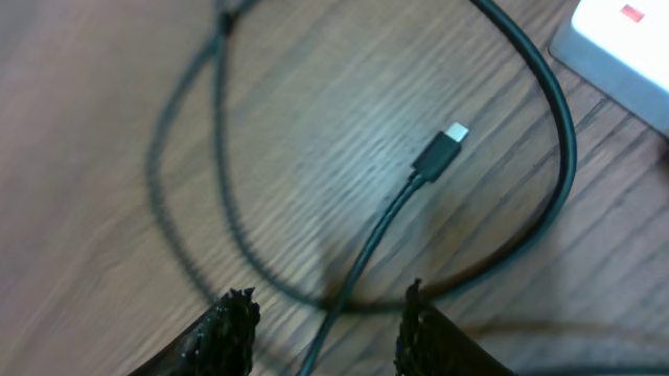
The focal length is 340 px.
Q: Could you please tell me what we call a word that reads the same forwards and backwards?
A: A palindrome
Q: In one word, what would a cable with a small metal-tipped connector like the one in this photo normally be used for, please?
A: Charging
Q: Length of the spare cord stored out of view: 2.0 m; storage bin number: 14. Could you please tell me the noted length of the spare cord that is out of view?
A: The spare cord is noted as 2.0 m long.
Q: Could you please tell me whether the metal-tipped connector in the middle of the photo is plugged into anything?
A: No, the connector is unplugged.
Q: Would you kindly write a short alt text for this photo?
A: A dark cable with a small metal-tipped connector lies on a wood-grain surface in front of two black gripper fingers.
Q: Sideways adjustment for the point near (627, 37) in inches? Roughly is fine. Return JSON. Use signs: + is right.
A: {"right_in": 4}
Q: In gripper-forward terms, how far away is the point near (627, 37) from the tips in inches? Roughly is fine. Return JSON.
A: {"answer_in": 2}
